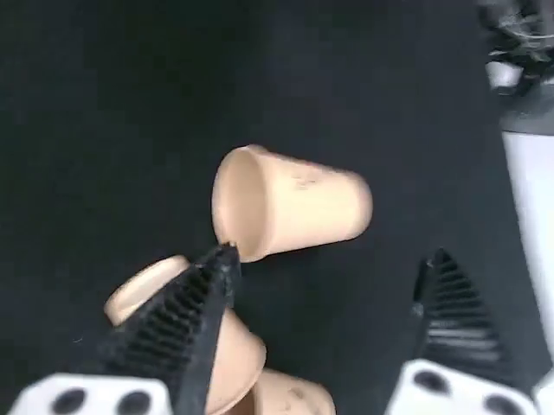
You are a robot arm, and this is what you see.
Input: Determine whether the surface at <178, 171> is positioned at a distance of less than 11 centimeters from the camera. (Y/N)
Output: N.
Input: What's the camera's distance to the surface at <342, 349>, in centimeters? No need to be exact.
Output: Approximately 36 centimeters.
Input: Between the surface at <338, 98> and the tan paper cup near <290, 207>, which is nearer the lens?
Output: The tan paper cup near <290, 207>.
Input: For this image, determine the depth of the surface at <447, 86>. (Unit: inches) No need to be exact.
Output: Approximately 13 inches.
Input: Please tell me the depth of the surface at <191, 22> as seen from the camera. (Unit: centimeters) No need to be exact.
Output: Approximately 25 centimeters.
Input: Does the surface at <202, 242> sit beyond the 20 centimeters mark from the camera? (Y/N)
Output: Y.
